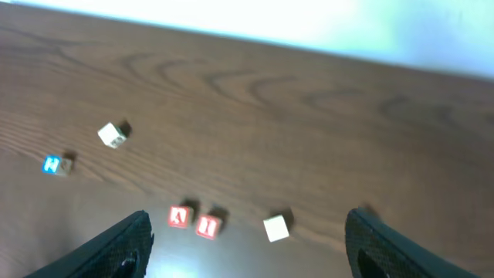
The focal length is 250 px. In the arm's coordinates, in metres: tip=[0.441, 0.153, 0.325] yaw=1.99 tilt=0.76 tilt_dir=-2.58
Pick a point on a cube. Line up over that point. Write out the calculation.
Cube: at (180, 218)
Where the gripper would land: (272, 224)
Gap right in the image ≈ -0.148 m
Gap up in the image ≈ 0.008 m
Image right, in the arm's axes = (cos(yaw), sin(yaw)) = (cos(1.99), sin(1.99)) = (-0.407, 0.913)
Image up, in the arm's axes = (-sin(yaw), cos(yaw)) = (-0.913, -0.407)
Move = gap right × image right + gap up × image up = -0.148 × (-0.407, 0.913) + 0.008 × (-0.913, -0.407) = (0.053, -0.138) m
Goal = tip + move = (0.441, 0.153) + (0.053, -0.138) = (0.494, 0.015) m
Distance to move = √(0.053² + (-0.138)²) = 0.148 m
Lined up to begin with (within 0.02 m)? 0.148 ≥ 0.02, so no
